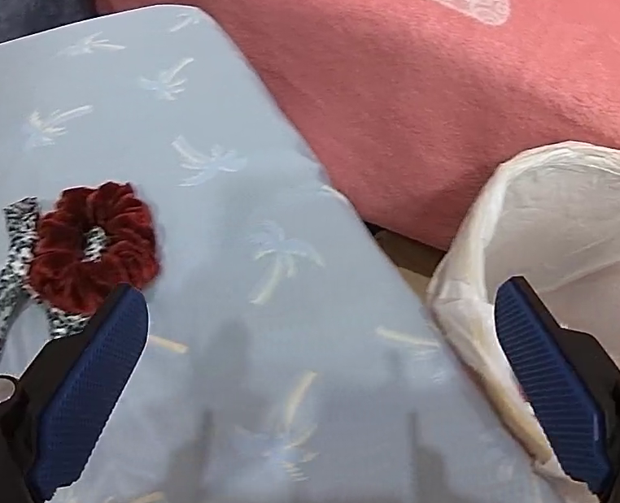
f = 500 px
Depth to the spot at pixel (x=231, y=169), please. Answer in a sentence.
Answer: Its depth is about 12.1 inches.
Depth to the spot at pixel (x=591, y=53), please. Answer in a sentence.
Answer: Its depth is about 14.1 inches.
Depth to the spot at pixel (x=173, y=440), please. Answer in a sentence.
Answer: Its depth is about 8.4 inches.
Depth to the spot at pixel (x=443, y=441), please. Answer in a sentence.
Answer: Its depth is about 8.7 inches.
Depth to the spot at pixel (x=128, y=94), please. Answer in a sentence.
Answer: Its depth is about 13.2 inches.
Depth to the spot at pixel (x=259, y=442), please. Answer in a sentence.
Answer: Its depth is about 8.6 inches.
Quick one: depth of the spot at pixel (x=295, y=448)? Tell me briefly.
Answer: Around 8.6 inches.
